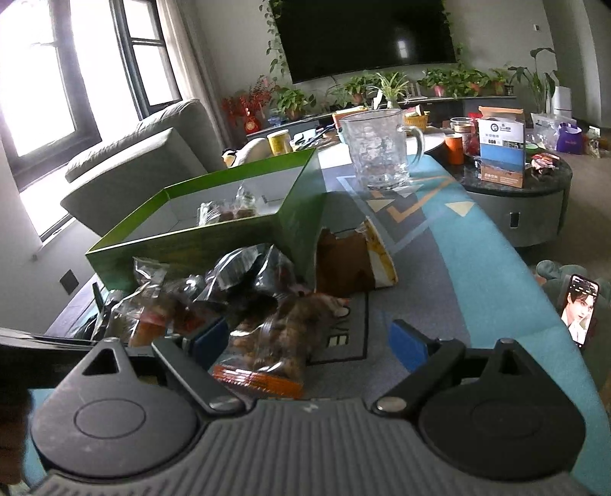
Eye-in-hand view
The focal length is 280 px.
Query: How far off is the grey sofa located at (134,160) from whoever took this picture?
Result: It's about 62.3 centimeters away.
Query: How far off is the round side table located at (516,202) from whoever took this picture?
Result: It's about 66.1 centimeters away.
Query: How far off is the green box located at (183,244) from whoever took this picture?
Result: It's about 24.3 centimeters away.
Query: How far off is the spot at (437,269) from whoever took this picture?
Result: It's about 21.2 centimeters away.
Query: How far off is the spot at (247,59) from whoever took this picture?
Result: It's about 219.4 centimeters away.
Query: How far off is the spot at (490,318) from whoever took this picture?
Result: It's about 15.7 centimeters away.
